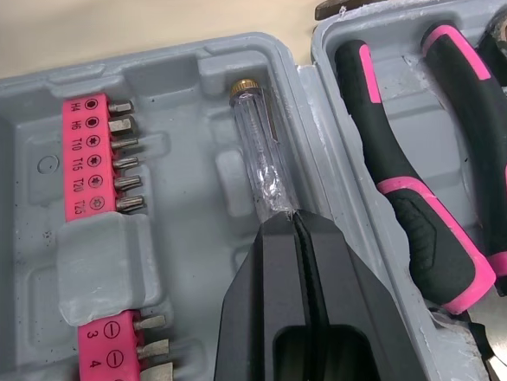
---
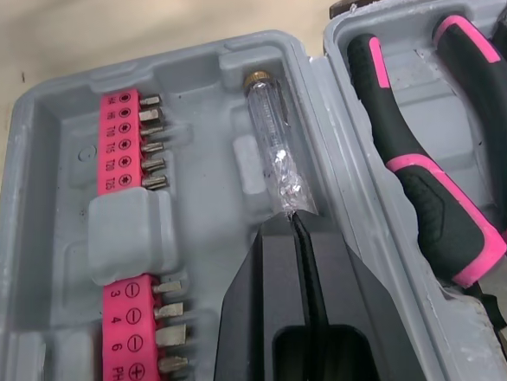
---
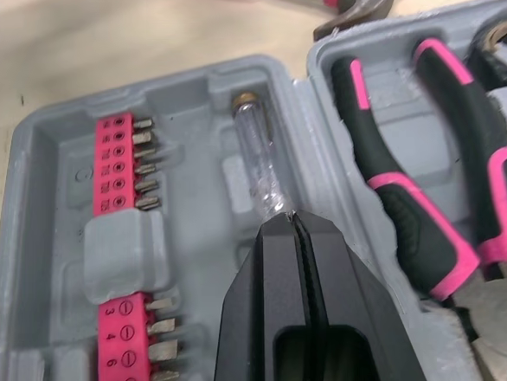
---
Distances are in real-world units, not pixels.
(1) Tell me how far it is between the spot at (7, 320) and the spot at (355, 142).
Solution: 5 inches.
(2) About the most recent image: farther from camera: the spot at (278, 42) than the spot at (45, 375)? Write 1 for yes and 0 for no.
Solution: 1
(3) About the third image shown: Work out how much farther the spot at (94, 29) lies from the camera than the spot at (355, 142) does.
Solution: 3 inches.
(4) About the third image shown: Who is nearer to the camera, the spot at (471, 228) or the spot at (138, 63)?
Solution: The spot at (471, 228).
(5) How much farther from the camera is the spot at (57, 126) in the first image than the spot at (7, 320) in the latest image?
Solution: 1 inch.
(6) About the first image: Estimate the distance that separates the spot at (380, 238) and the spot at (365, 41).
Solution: 3 inches.
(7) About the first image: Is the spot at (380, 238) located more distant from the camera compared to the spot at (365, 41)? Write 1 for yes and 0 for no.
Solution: 0
